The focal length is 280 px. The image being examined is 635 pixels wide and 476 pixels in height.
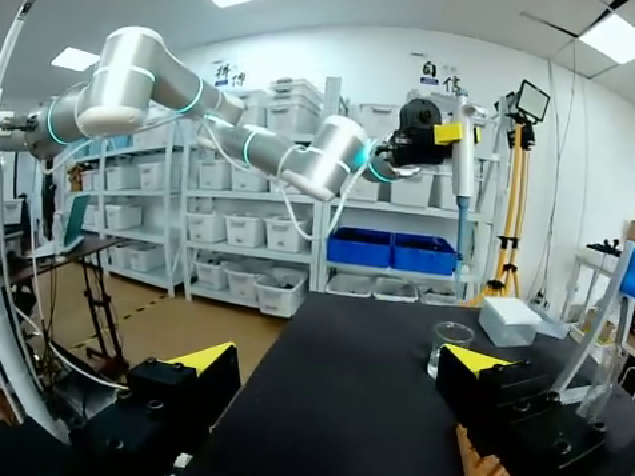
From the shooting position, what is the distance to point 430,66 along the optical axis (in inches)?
77.87

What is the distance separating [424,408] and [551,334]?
14.76 inches

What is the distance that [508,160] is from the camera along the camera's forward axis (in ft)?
4.832

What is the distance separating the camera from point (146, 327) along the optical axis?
174.1cm

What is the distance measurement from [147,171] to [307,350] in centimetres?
243.5

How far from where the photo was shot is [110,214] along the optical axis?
2425 mm

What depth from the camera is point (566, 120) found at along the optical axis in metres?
1.697

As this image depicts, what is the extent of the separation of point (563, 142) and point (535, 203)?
28.36 inches

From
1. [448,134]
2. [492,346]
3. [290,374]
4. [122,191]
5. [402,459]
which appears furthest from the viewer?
[122,191]

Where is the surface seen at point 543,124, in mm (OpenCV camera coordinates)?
(2017, -1071, 1785)

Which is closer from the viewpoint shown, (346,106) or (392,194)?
(392,194)

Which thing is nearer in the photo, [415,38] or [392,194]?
[392,194]

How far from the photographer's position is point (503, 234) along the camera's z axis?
62.21 inches

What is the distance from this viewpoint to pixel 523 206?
1649 mm

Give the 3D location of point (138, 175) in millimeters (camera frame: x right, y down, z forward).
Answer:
(-1945, -685, 2540)

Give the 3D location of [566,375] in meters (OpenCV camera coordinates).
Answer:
(0.366, 0.203, 0.255)

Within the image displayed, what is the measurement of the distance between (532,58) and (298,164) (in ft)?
9.365

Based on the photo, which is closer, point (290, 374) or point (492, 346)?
point (290, 374)

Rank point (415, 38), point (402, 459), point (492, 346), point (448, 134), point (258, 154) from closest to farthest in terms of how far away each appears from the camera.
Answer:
point (402, 459)
point (448, 134)
point (492, 346)
point (258, 154)
point (415, 38)

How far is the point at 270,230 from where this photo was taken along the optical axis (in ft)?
6.616

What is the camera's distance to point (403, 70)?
204.4 cm

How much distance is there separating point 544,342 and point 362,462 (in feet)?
1.669

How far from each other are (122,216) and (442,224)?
309.8cm
